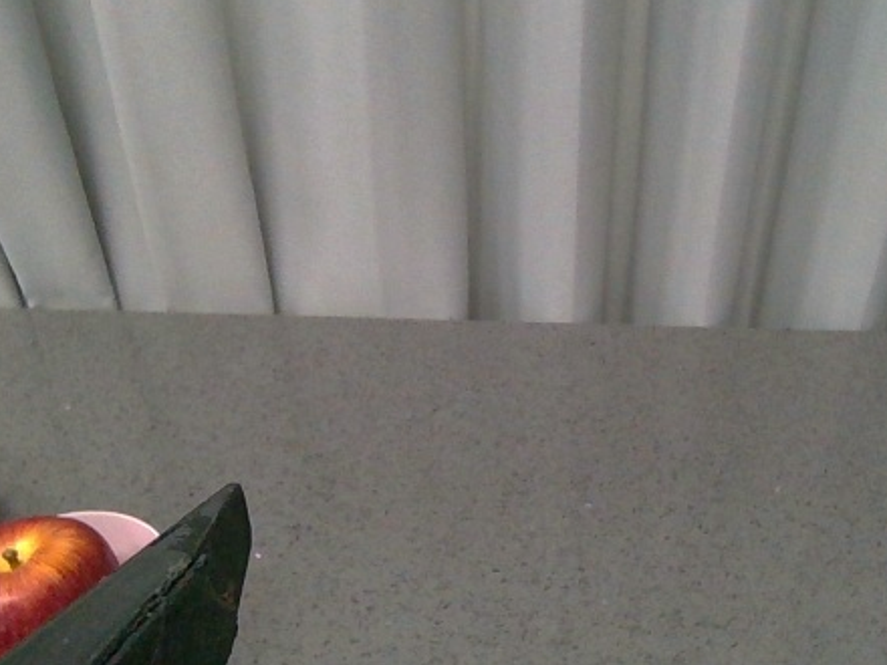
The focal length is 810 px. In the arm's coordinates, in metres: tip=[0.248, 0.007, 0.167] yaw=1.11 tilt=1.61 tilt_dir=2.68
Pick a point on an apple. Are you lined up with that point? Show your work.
Apple: at (21, 571)
Going straight down, the gripper lands: below the image
Offset right in the image ≈ -0.224 m
Offset up in the image ≈ 0.179 m
Image right, in the arm's axes = (cos(yaw), sin(yaw)) = (cos(1.11), sin(1.11)) = (0.445, 0.896)
Image up, in the arm's axes = (-sin(yaw), cos(yaw)) = (-0.896, 0.445)
Move = offset right * image right + offset up * image up = -0.224 * (0.445, 0.896) + 0.179 * (-0.896, 0.445) = (-0.260, -0.121) m
Goal = tip + move = (0.248, 0.007) + (-0.260, -0.121) = (-0.012, -0.114) m
Length of the move = sqrt((-0.260)^2 + (-0.121)^2) = 0.287 m
Lined up (within 0.02 m)? 0.287 >= 0.02, so no
